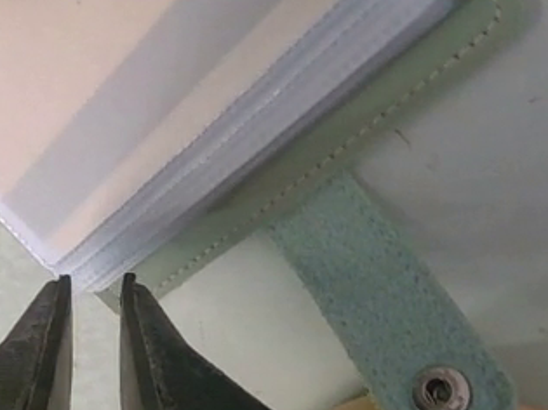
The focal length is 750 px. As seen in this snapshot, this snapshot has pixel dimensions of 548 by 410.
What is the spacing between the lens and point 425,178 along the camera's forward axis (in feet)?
0.488

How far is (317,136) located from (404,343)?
4.0 centimetres

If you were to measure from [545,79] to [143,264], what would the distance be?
0.080 meters

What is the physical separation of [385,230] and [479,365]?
0.096ft

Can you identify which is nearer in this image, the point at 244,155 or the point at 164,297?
the point at 244,155

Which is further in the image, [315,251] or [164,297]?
[164,297]

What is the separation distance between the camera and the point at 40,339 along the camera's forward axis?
0.103 m

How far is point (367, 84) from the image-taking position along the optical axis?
0.133 m

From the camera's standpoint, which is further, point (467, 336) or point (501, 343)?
point (501, 343)

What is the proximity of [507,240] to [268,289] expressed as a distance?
0.047m

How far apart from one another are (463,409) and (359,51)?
0.198 feet

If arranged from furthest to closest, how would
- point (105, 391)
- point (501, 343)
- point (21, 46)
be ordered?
point (105, 391)
point (501, 343)
point (21, 46)

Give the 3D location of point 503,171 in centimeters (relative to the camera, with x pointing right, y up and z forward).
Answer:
(4.0, 0.6, 14.6)

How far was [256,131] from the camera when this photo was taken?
0.440ft

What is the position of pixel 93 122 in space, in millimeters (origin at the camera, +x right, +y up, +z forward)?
(-34, 16, 140)

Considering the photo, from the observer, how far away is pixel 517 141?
0.143 metres

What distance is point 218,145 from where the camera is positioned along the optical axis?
13.7cm

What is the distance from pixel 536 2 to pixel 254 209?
0.058 m

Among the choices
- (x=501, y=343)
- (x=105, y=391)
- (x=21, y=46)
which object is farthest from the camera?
(x=105, y=391)

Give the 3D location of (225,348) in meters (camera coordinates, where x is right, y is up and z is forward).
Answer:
(-0.012, -0.033, 0.175)

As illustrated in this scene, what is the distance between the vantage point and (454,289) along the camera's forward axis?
158 millimetres

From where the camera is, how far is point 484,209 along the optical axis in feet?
0.491

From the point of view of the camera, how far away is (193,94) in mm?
133
